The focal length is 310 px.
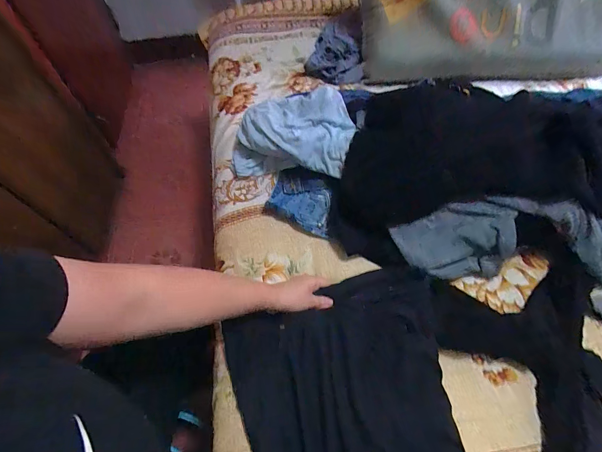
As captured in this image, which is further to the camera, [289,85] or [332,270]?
[289,85]

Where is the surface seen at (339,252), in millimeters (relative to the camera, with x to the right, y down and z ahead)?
(70, 48, 578)

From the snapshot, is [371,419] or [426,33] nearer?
[371,419]

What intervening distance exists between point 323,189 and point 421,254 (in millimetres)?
219

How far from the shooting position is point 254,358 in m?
0.516

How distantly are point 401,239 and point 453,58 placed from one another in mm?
605

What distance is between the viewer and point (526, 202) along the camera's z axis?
1.714 feet

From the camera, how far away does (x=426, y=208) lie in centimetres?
54.1

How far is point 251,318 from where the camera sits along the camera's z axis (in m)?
0.516

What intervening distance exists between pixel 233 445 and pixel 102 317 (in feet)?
0.868

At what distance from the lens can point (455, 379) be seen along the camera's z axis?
47.8 cm

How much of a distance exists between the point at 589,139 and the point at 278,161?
0.574 metres

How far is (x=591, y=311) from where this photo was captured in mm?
524

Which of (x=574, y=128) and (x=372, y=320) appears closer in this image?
(x=372, y=320)

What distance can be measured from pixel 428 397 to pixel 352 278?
0.210m

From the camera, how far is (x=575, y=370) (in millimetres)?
460

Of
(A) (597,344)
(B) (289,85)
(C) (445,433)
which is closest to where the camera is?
(C) (445,433)

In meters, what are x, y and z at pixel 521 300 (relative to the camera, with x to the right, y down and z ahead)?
(0.380, 0.127, 0.544)

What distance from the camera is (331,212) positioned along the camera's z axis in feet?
1.941

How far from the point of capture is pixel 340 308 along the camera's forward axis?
52.4 cm

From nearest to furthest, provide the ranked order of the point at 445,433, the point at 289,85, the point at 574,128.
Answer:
the point at 445,433 → the point at 574,128 → the point at 289,85

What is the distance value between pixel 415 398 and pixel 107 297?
444mm

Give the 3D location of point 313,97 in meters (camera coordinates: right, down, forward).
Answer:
(0.024, -0.254, 0.621)
